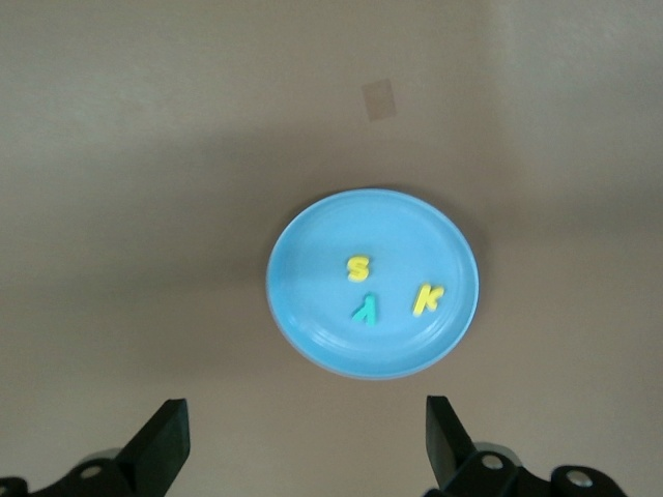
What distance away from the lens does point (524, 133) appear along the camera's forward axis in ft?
1.087

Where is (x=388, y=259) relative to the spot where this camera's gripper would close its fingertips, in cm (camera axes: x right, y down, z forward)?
(6.2, -5.6, 21.9)

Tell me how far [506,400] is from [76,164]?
506 mm

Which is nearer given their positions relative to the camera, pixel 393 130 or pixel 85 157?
pixel 393 130

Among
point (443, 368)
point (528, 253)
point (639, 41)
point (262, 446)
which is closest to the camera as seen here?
point (639, 41)

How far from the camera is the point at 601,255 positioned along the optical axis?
36.3 cm

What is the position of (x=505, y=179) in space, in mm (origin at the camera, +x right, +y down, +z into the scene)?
(148, -64, 347)

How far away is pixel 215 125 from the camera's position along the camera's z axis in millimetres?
358

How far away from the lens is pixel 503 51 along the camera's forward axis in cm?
31.1

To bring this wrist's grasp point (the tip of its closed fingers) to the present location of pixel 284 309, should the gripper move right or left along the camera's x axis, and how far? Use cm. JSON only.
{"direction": "left", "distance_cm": 4.0}

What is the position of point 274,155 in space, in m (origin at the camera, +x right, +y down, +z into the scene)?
(-0.055, -0.088, 0.362)

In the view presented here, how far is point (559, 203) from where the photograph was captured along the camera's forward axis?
350 mm

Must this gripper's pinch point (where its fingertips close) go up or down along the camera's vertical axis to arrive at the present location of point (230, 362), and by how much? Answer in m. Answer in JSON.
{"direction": "down", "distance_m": 0.063}

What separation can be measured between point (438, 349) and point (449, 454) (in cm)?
28.9

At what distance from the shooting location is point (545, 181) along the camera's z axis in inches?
13.55

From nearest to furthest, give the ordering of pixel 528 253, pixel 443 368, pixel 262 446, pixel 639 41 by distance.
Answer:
1. pixel 639 41
2. pixel 528 253
3. pixel 443 368
4. pixel 262 446

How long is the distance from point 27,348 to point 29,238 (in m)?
0.153

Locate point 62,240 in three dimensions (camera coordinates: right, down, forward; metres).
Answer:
(-0.289, -0.013, 0.422)

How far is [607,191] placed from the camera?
1.119ft

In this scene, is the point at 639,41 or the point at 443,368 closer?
the point at 639,41

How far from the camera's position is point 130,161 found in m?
0.380

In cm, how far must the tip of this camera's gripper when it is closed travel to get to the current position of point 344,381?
29.8

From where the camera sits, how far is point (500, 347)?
0.411 meters

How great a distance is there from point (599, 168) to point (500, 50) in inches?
5.11

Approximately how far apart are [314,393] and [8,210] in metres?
0.381

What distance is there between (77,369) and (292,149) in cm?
38.8
